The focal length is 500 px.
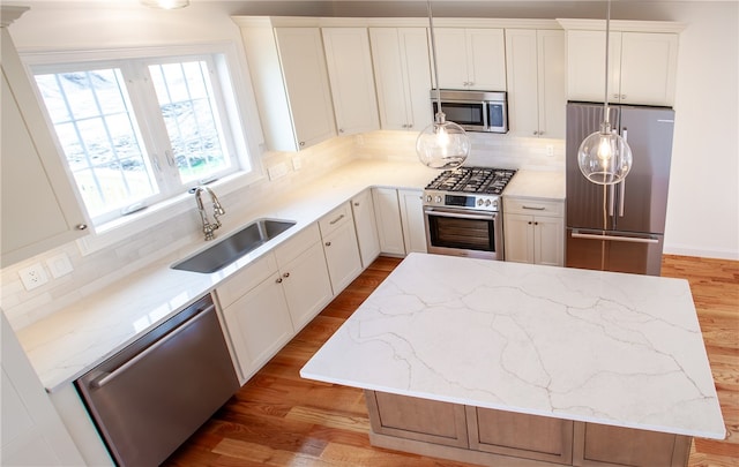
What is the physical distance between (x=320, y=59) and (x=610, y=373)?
3247 millimetres

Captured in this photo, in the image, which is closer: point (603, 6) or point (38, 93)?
point (38, 93)

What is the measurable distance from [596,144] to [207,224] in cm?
259

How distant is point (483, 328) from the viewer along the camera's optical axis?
226 centimetres

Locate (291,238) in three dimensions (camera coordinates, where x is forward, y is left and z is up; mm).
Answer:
(3523, 546, -32)

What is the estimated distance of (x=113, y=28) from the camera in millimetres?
2914

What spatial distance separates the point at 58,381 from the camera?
217cm

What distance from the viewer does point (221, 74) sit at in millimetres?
3719

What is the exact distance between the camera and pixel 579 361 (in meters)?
1.98

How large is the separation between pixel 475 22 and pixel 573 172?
54.2 inches

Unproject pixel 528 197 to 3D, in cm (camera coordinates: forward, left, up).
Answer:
(393, -124, 28)

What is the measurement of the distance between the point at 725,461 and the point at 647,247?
1650mm

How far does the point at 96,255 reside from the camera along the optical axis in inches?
115

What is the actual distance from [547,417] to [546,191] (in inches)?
85.8

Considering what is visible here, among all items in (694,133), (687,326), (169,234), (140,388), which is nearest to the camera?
(687,326)

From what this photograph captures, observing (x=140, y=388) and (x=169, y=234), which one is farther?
(x=169, y=234)

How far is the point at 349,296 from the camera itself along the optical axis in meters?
4.31

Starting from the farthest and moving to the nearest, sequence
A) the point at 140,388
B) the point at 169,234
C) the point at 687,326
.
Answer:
the point at 169,234
the point at 140,388
the point at 687,326

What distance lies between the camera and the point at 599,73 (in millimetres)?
3430

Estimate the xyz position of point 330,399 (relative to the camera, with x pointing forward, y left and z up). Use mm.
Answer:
(3154, 243, -1044)

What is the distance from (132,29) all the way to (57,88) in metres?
0.57

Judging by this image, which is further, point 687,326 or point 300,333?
point 300,333

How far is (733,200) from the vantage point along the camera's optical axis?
13.3ft
